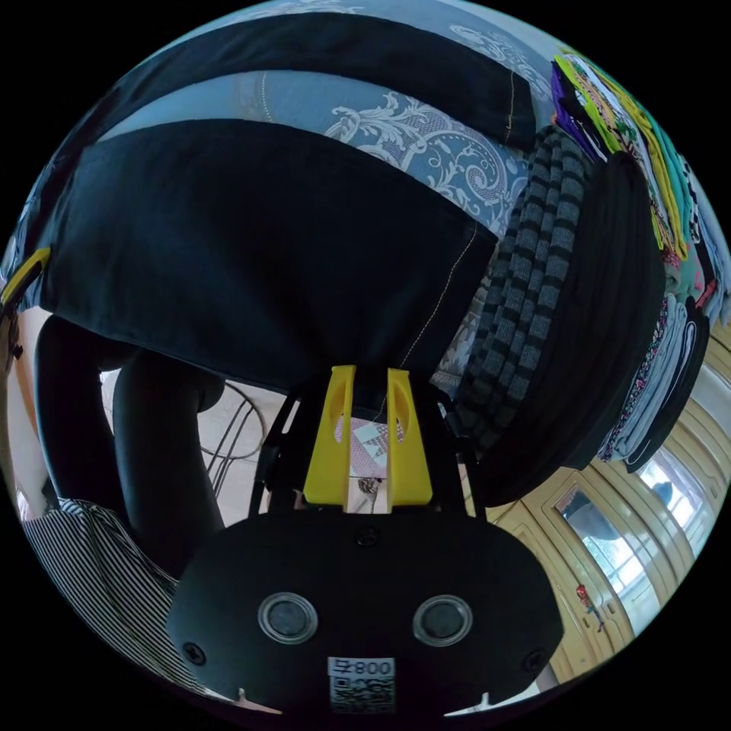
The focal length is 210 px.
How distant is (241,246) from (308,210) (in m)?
0.065

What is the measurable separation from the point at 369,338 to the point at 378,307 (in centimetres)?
3.1

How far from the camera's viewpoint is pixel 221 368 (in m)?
0.181

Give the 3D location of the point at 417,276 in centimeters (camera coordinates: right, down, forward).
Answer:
(4.7, -9.0, 18.6)

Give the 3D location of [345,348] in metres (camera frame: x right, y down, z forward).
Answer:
(-0.022, -0.023, 0.204)

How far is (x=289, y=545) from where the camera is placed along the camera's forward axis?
4.1 centimetres

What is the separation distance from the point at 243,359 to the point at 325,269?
114mm

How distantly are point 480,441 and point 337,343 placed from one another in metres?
0.183

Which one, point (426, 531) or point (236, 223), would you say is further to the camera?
point (236, 223)

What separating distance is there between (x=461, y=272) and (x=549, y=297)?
3.52 inches

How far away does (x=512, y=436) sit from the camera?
183 millimetres

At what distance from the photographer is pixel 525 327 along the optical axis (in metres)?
0.168

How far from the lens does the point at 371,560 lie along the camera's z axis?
1.54 inches

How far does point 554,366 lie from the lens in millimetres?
151

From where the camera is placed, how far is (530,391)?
0.168m

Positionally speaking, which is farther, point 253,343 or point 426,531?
point 253,343

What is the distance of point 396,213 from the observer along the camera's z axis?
0.159m

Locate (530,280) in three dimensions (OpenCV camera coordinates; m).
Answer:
(0.157, -0.088, 0.159)

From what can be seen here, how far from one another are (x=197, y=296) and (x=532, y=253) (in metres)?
0.316

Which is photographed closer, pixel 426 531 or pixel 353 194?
pixel 426 531

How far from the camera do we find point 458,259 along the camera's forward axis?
183 mm
